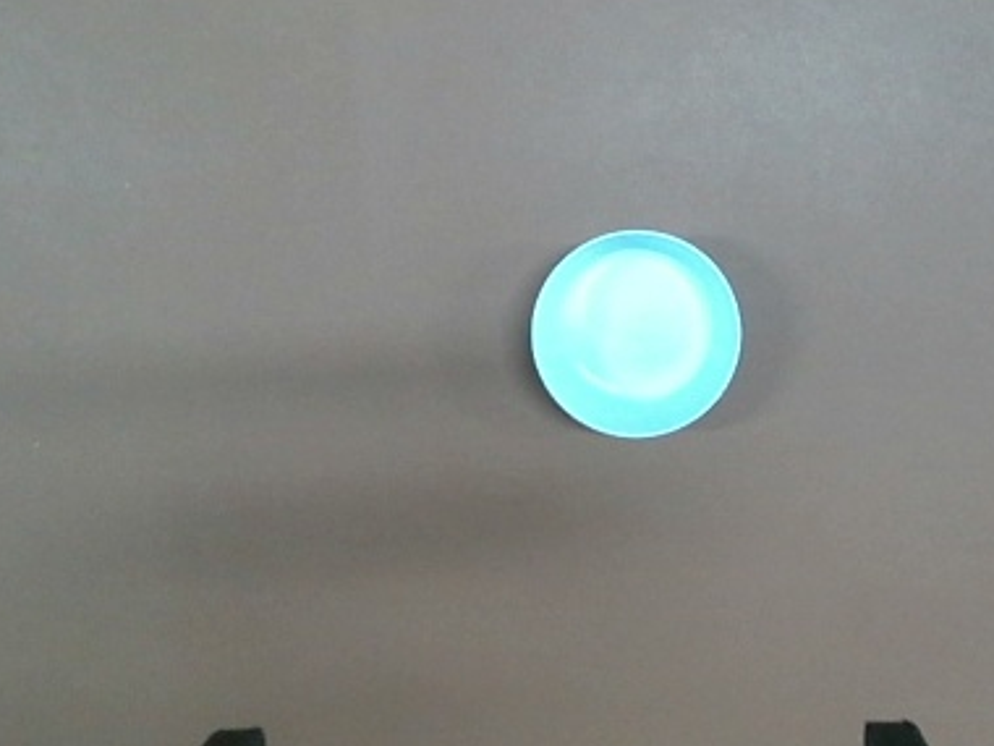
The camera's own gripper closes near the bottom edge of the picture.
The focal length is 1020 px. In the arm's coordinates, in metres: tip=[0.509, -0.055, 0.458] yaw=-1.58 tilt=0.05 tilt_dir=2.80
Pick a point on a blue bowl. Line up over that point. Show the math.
Blue bowl: at (634, 333)
Going straight down, the gripper lands at: (620, 353)
Offset right in the picture ~ 0.009 m
Offset up in the picture ~ 0.012 m
Picture right, in the arm's axes = (cos(yaw), sin(yaw)) = (cos(-1.58), sin(-1.58)) = (-0.009, -1.000)
Picture up, in the arm's axes = (-sin(yaw), cos(yaw)) = (1.000, -0.009)
Move = offset right * picture right + offset up * picture up = 0.009 * (-0.009, -1.000) + 0.012 * (1.000, -0.009) = (0.012, -0.009) m
Goal = tip + move = (0.509, -0.055) + (0.012, -0.009) = (0.521, -0.064) m
Length of the move = sqrt(0.012**2 + (-0.009)**2) = 0.015 m
Lined up before the move (within 0.02 m)? 0.015 < 0.02, so yes
